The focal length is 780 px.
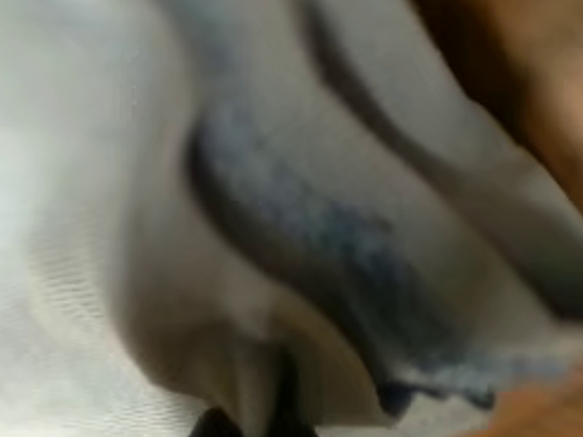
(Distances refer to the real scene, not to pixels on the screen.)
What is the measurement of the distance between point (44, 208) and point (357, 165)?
4.1cm

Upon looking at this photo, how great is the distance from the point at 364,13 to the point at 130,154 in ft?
0.107

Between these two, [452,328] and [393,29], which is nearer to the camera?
[393,29]

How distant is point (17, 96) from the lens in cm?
8.8

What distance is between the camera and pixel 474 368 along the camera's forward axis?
10.2cm

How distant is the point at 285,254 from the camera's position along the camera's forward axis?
9.6 centimetres

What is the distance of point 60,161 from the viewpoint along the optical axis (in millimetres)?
93

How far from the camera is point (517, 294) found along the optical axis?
0.313 feet

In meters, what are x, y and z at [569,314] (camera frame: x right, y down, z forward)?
(0.034, 0.012, 0.098)

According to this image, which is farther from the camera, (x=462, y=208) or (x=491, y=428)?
(x=491, y=428)

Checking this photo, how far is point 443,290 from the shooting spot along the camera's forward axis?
0.095 metres

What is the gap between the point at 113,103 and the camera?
86 millimetres

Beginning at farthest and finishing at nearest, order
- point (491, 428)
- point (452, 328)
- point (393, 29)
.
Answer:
point (491, 428) > point (452, 328) > point (393, 29)

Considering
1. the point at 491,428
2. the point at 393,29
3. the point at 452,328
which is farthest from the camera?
the point at 491,428

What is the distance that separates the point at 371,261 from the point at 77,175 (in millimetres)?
37

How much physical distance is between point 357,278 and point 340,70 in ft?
0.092

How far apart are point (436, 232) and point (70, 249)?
47 mm

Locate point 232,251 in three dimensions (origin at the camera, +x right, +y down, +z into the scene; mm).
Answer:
(-7, 4, 96)

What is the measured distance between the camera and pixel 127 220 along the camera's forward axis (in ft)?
0.317

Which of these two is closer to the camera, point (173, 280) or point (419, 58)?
point (419, 58)

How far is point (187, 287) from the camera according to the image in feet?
0.331

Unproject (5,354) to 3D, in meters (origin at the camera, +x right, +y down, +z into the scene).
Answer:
(-0.044, 0.021, 0.119)

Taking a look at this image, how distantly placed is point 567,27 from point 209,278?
0.051 metres
